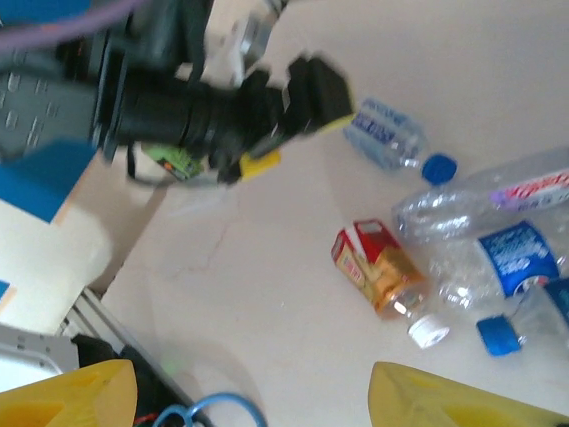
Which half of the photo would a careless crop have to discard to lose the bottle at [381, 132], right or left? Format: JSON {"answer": "right"}
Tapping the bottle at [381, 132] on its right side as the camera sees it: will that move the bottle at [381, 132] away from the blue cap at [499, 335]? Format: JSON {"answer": "yes"}
